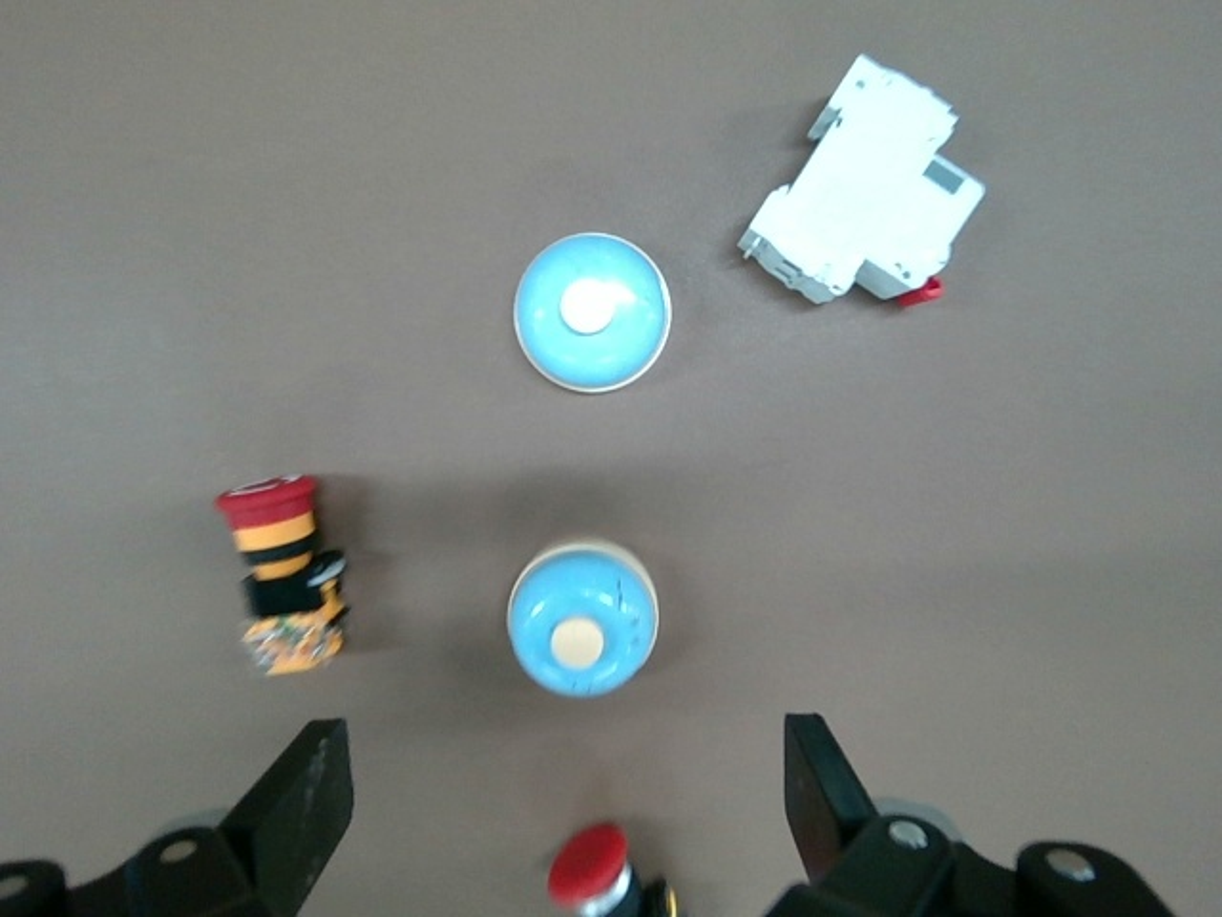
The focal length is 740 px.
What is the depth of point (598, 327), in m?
0.271
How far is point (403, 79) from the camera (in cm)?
30.2
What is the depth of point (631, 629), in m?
0.290
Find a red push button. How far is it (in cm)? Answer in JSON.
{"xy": [592, 870], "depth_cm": 30.8}
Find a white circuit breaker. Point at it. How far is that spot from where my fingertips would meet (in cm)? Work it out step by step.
Where the fingertips would meet: pixel (566, 730), depth ≈ 16.4 cm
White circuit breaker: pixel (860, 182), depth ≈ 26.9 cm
Ahead = object depth - fingertip depth = 26.9 - 16.4 = 10.5 cm
Right of the fingertips ≈ 10.0 cm
Down from the fingertips ≈ -16.2 cm
Straight-line distance = sqrt(ahead^2 + right^2 + down^2) = sqrt(10.5^2 + 10.0^2 + (-16.2)^2) = 21.7 cm
